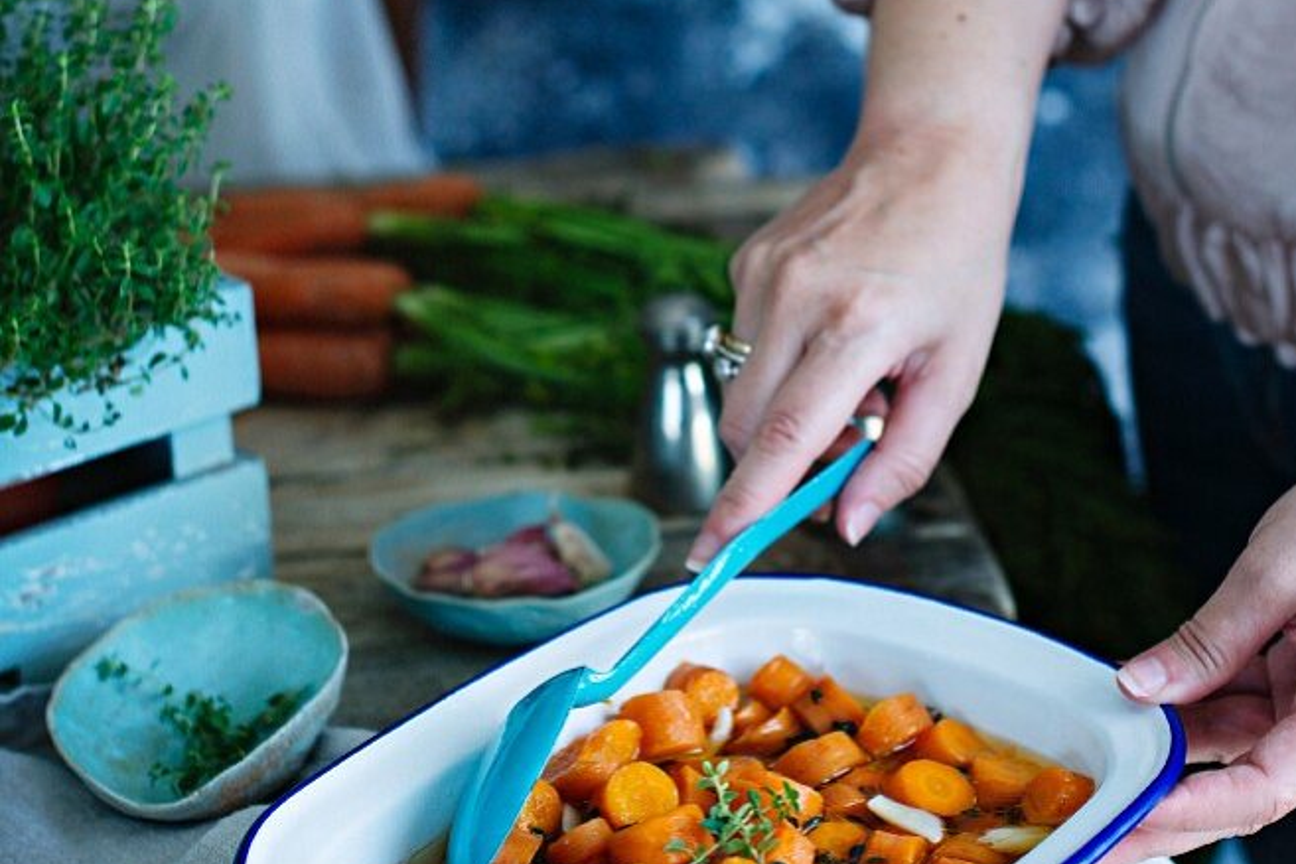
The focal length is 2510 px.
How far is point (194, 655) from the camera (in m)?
0.875
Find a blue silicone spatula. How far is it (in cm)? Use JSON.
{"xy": [596, 685], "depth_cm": 77.1}
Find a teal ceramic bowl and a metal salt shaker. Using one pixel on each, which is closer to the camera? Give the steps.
Teal ceramic bowl: pixel (208, 667), depth ≈ 87.4 cm
Metal salt shaker: pixel (677, 409), depth ≈ 104.5 cm
Compare the depths: 87.4 < 104.5
Answer: teal ceramic bowl
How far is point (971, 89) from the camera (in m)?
0.900
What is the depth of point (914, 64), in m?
0.910
